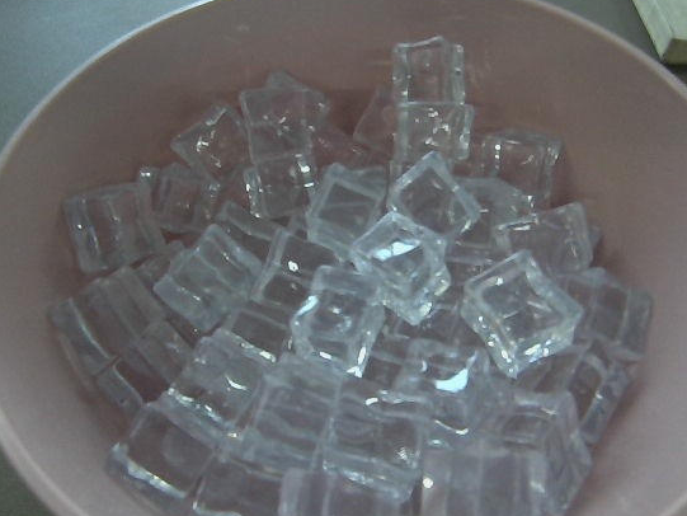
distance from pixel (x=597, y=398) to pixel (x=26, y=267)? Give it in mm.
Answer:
That's roughly 184 mm.
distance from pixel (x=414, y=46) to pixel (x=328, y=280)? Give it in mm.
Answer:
That's roughly 95 mm.
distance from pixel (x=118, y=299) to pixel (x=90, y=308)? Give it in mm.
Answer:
That's roughly 9 mm.
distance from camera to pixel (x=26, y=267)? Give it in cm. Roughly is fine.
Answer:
The depth is 18 cm.
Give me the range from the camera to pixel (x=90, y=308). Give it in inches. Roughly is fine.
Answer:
Pixel (x=90, y=308) sits about 8 in away.
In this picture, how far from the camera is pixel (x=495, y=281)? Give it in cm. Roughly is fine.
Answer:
Its depth is about 20 cm.
